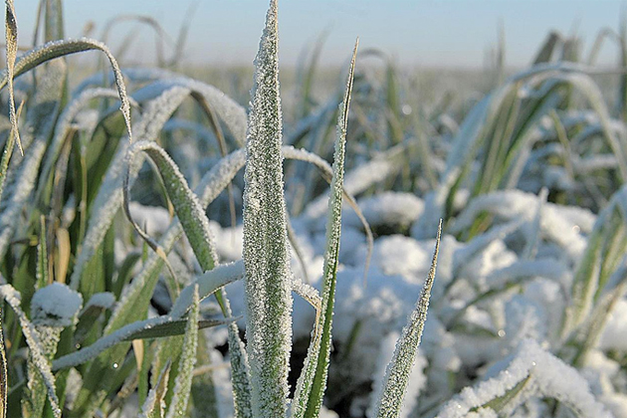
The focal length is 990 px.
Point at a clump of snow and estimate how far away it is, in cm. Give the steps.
Position in the image: (55, 306)
Opposite edges: (31, 312), (82, 299)
Apparent span = √((82 - 31)² + (312 - 299)²) = 53 px
True span ≈ 2.3 cm
Distance = focal length · true span / apparent span = 990 · 2.3 / 53 = 43.0 cm
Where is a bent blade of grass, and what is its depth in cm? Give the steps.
Position in the image: (200, 249)
Opposite edges: (154, 143), (246, 414)
Apparent span = √((246 - 154)² + (414 - 143)²) = 286 px
True span ≈ 11.7 cm
Distance = focal length · true span / apparent span = 990 · 11.7 / 286 = 40.5 cm
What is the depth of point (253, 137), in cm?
35.1
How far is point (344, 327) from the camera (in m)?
0.609
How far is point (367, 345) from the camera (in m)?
0.615
